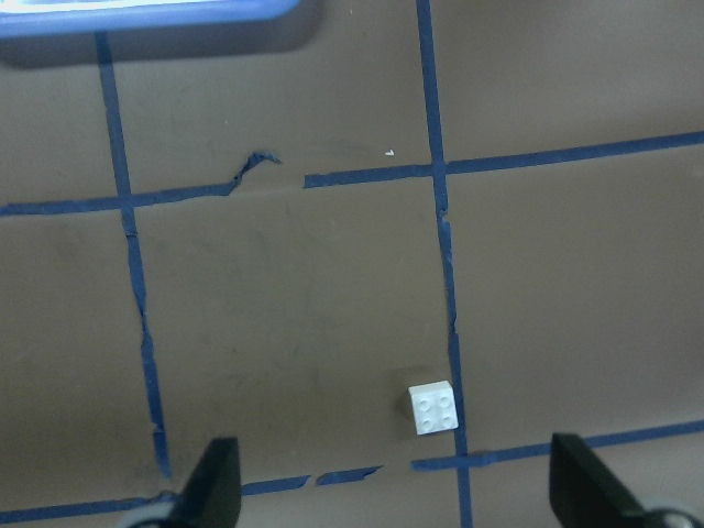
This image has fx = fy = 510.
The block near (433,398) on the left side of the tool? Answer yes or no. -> No.
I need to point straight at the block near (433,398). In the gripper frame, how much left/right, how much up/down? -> 4.8 cm right and 6.5 cm down.
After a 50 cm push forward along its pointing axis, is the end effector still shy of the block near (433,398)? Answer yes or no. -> No.
